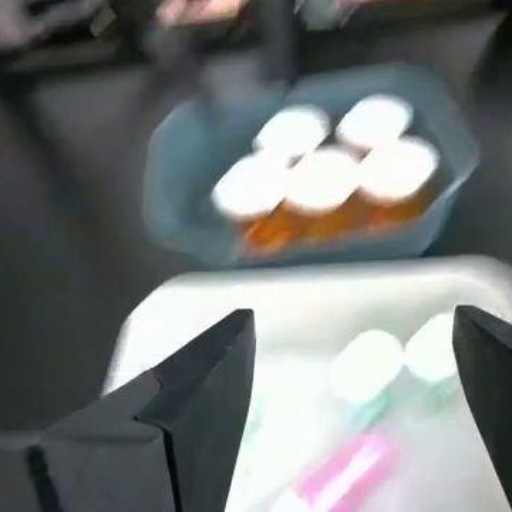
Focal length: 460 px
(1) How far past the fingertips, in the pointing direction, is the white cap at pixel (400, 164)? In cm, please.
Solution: 22.0 centimetres.
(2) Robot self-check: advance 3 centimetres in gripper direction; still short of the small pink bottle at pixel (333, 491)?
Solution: yep
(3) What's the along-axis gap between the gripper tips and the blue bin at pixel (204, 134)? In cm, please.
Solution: Looks like 28.2 centimetres.
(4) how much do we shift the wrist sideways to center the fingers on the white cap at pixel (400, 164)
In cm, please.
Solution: My estimate is 4.3 centimetres right.
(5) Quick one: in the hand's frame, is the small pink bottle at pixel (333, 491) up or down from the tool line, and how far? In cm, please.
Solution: It's 13.9 centimetres down.
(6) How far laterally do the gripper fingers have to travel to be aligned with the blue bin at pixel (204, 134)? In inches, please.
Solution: Best guess: 4.1 inches left.
